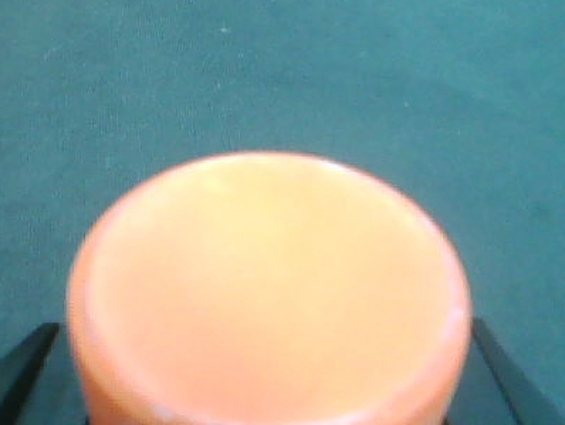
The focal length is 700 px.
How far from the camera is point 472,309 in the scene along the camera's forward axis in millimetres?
455

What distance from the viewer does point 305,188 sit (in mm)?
98

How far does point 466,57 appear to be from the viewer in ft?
2.06

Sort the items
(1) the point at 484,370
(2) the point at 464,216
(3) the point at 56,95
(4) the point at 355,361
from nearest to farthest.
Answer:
(4) the point at 355,361 → (1) the point at 484,370 → (2) the point at 464,216 → (3) the point at 56,95

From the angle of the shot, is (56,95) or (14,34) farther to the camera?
(14,34)

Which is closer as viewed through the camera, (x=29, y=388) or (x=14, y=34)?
(x=29, y=388)

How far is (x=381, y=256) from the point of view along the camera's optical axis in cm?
8.9

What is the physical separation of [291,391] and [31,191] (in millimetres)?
459

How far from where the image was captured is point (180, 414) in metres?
0.07

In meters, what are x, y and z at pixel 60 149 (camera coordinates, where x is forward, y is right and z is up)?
(0.524, -0.168, 0.047)

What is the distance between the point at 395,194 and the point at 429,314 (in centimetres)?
2.1

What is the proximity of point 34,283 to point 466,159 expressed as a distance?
323 millimetres

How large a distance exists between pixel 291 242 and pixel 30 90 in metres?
0.53

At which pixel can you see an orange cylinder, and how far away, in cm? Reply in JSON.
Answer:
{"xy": [269, 310], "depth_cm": 8.2}

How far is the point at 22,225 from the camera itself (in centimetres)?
47.5

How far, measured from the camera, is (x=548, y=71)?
2.029ft

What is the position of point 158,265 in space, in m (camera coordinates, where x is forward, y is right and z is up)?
(0.086, -0.015, -0.006)

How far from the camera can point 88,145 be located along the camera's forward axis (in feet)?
1.73
